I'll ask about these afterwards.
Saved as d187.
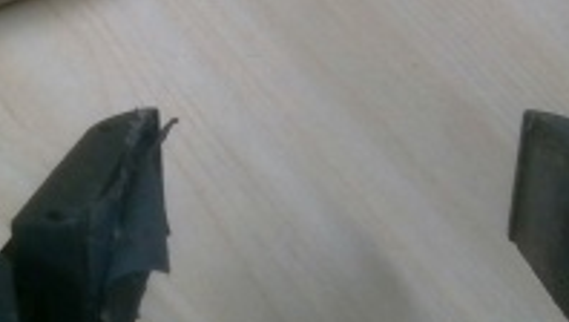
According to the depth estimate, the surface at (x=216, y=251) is 14 cm from the camera.
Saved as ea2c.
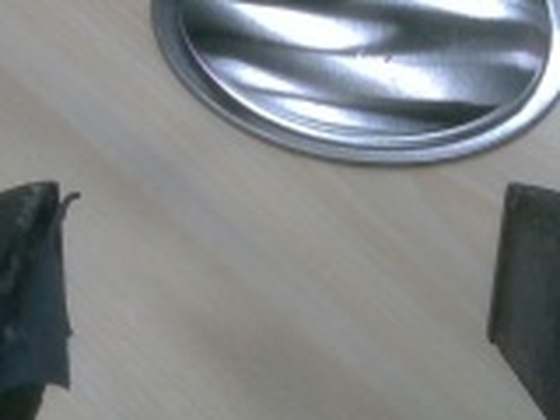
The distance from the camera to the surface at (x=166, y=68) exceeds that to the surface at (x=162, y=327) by 5 cm.
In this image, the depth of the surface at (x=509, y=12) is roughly 27 cm.
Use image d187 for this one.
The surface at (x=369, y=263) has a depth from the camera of 14 cm.
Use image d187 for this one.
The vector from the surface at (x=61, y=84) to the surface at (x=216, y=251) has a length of 5 cm.
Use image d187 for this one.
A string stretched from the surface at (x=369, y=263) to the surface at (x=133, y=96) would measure 7 cm.
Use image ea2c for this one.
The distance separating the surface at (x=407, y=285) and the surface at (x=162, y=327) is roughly 7 cm.
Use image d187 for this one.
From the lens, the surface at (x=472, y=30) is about 17 cm away.
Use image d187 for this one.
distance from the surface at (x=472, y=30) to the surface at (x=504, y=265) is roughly 6 cm
